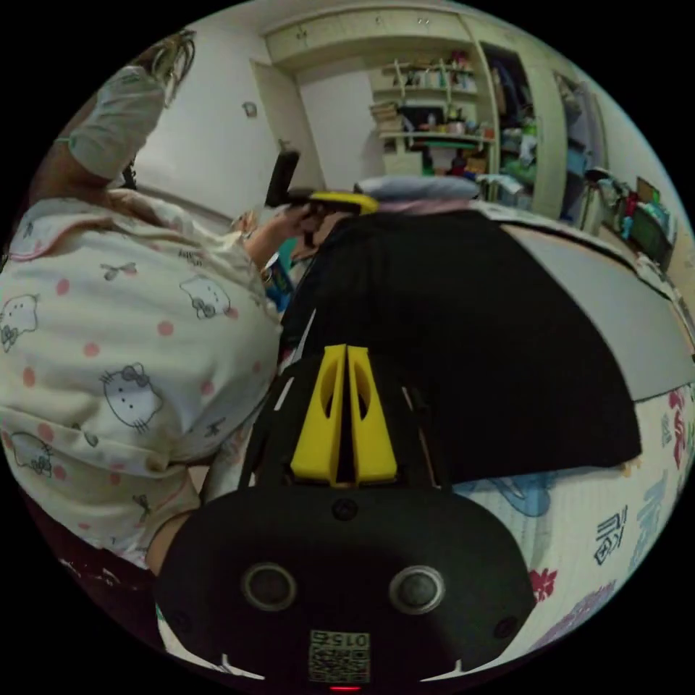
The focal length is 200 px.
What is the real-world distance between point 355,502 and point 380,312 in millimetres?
293

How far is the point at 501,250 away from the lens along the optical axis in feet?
1.168

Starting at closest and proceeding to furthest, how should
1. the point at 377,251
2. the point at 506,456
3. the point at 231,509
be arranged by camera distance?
the point at 231,509
the point at 506,456
the point at 377,251

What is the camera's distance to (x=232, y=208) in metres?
1.483

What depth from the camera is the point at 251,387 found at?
0.826ft

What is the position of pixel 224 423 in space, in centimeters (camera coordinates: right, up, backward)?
(-16.0, -8.8, -22.3)

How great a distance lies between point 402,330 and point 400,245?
256 millimetres

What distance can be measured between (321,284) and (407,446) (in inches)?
16.06

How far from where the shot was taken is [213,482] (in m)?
0.228

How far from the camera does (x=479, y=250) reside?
36.3 centimetres

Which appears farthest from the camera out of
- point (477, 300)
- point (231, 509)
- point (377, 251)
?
point (377, 251)

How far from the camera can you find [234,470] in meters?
0.227

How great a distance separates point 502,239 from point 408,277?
1.055ft

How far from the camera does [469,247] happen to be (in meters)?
0.371

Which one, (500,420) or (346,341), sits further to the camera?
(346,341)

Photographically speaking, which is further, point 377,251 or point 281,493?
point 377,251

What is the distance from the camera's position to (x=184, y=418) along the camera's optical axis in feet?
0.554

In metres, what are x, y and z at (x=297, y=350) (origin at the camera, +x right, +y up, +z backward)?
(-0.088, 0.005, -0.337)

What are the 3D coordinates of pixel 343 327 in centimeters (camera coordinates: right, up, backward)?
(-0.9, 4.2, -32.5)

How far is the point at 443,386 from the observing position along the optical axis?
0.730 feet

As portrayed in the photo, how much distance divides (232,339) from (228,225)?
1.998 m

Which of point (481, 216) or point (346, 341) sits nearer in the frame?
point (346, 341)

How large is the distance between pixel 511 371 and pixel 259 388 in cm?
33.4
